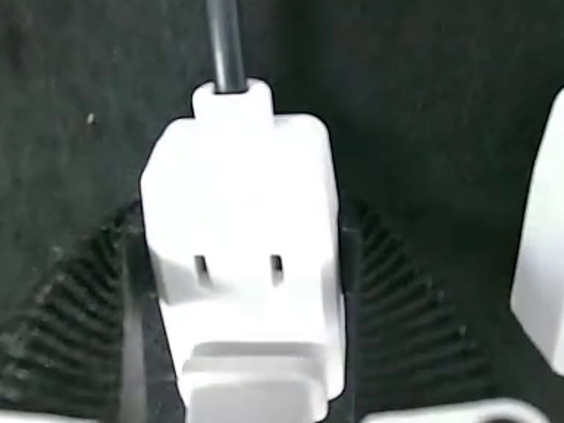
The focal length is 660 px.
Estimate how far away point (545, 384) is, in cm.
15.2
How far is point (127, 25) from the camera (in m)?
0.11
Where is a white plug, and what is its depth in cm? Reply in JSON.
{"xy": [237, 181], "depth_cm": 10.1}
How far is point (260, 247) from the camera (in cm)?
10.6
